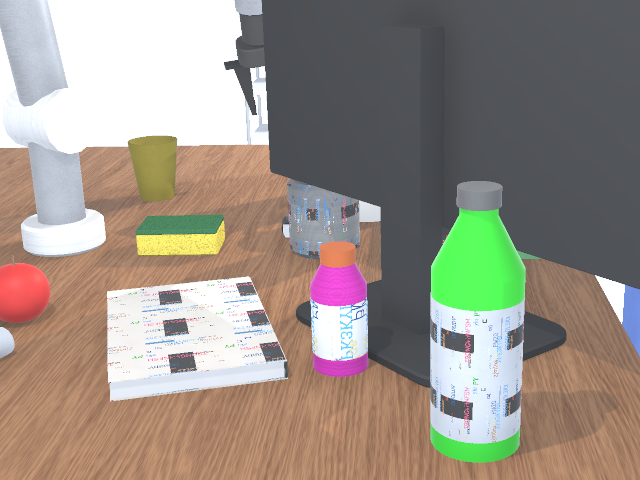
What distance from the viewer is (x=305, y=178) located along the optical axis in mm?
990

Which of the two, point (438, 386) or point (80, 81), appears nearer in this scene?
point (438, 386)

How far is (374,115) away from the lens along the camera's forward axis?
87.3 cm

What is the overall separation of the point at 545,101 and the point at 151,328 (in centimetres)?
40.4

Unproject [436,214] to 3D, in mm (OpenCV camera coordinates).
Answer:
(102, -22, 817)

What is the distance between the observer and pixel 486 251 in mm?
616

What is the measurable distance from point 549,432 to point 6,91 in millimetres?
3760

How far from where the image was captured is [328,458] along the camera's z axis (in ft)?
2.18

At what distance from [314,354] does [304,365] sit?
2.0cm

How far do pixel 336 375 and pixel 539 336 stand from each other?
0.616 ft

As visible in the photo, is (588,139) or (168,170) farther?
(168,170)

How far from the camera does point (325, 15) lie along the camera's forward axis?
90.3 centimetres

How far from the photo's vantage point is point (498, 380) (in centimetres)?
63.5

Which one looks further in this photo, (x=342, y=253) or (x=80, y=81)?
(x=80, y=81)

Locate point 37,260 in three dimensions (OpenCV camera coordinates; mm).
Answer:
(-336, 24, 1112)

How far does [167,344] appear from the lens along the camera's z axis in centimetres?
82.2

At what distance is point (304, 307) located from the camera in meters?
0.91
